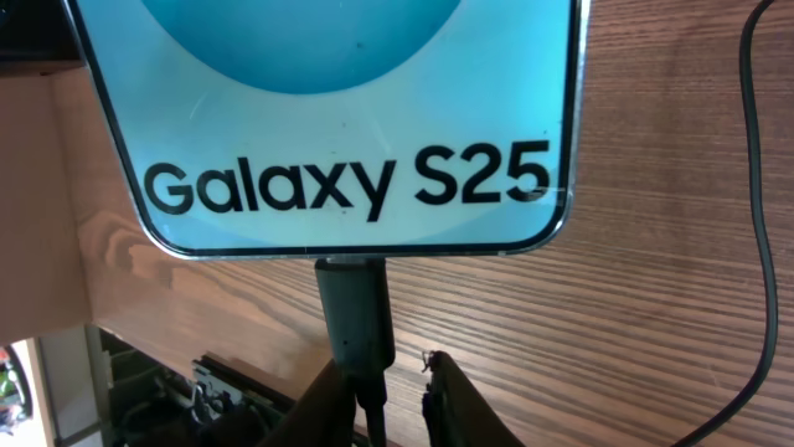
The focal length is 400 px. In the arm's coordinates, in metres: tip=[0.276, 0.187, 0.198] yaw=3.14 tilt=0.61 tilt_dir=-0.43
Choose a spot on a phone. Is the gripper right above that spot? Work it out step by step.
Phone: pixel (340, 128)
Going straight down, the gripper lands at: (392, 370)
Error right in the picture: about 0.007 m, after correcting for the viewing angle (in raw pixels, the point is left of the landing spot)
Error up in the picture: about 0.055 m
Picture right, in the arm's axes = (cos(yaw), sin(yaw)) = (cos(3.14), sin(3.14)) = (-1.000, 0.002)
Picture up, in the arm's axes = (-sin(yaw), cos(yaw)) = (-0.002, -1.000)
Move = error right * picture right + error up * picture up = 0.007 * (-1.000, 0.002) + 0.055 * (-0.002, -1.000) = (-0.007, -0.055) m
Target = tip + move = (0.276, 0.187) + (-0.007, -0.055) = (0.269, 0.132) m
Distance to move = sqrt((-0.007)^2 + (-0.055)^2) = 0.055 m
Lined up (within 0.02 m)? 0.055 >= 0.02, so no
